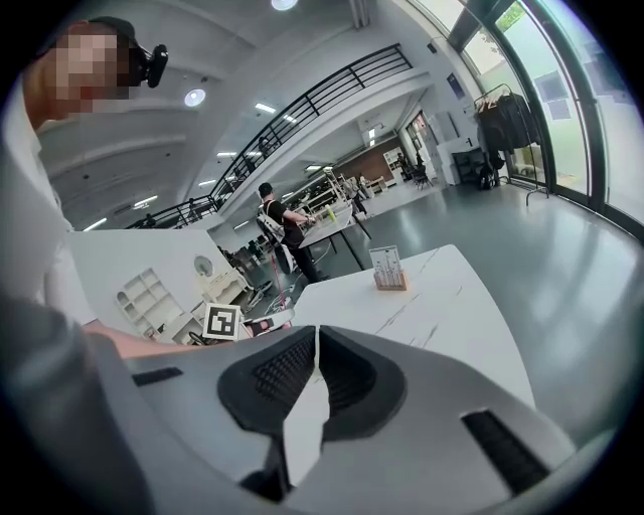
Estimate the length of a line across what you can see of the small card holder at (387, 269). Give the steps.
Actual size: about 8.9 cm
Edge pixels: (374, 272), (401, 267)
Size in the image = sqrt((401 - 374)^2 + (272 - 267)^2) = 27 px
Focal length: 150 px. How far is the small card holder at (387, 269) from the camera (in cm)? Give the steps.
Distance = focal length * actual size / size in the image = 150 * 8.9 / 27 = 49.4 cm
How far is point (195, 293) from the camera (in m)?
2.758
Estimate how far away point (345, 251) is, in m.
2.818
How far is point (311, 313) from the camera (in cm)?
59.4
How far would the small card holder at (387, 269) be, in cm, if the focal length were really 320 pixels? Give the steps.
Distance = focal length * actual size / size in the image = 320 * 8.9 / 27 = 105.5 cm
